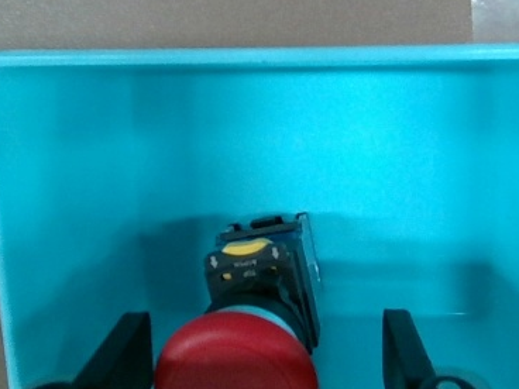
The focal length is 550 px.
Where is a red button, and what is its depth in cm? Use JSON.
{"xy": [236, 384], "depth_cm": 11.9}
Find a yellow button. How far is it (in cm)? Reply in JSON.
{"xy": [246, 248], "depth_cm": 15.6}
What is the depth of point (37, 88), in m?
0.14
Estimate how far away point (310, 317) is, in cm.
15.9
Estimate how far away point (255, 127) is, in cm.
19.4
